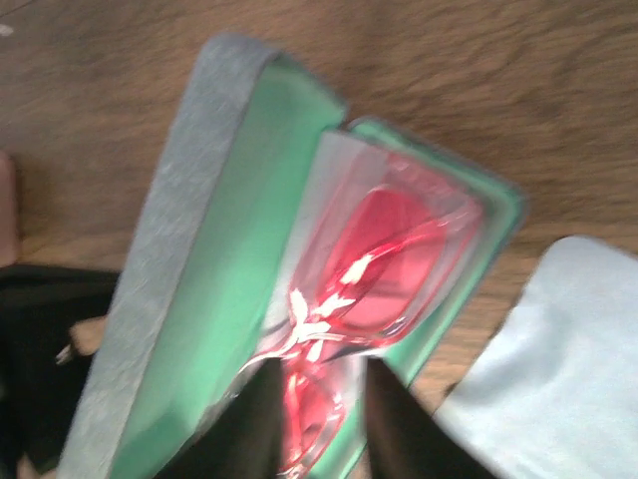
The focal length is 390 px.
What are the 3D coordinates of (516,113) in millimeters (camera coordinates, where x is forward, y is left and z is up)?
(133, -69, 43)

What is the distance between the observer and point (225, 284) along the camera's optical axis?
140 mm

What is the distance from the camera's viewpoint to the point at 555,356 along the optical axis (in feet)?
0.440

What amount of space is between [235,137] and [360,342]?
0.302 feet

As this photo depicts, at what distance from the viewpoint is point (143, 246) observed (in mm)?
92

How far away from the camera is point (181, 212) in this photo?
3.45 inches

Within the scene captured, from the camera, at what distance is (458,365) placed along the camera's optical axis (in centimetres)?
14.9

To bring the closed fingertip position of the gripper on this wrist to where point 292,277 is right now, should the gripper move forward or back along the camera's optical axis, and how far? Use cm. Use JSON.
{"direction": "forward", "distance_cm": 5.3}

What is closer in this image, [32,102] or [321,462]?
[321,462]

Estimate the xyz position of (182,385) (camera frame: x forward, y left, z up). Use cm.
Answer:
(15.4, 5.3, -5.8)

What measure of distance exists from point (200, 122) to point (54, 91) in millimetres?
197

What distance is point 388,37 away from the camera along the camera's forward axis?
147mm

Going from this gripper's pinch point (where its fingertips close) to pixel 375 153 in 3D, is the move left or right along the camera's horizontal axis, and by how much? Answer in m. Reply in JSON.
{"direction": "right", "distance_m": 0.019}

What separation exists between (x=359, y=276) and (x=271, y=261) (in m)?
0.036

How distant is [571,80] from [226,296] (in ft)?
0.457

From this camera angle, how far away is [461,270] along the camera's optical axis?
0.140 m

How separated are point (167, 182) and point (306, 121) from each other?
0.172 feet

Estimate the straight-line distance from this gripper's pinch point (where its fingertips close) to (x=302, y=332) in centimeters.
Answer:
5.4

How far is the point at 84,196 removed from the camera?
0.720ft

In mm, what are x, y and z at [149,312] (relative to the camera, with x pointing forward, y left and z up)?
(94, 41, -18)

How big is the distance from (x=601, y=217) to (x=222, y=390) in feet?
0.535

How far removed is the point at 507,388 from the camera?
141mm

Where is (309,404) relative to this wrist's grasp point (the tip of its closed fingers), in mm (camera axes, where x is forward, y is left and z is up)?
(60, 5, -32)

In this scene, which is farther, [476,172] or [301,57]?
[301,57]

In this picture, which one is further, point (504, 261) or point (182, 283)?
point (504, 261)

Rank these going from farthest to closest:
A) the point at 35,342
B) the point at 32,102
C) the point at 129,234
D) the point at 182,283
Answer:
the point at 32,102
the point at 129,234
the point at 35,342
the point at 182,283

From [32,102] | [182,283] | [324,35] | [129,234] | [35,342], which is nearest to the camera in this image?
[182,283]
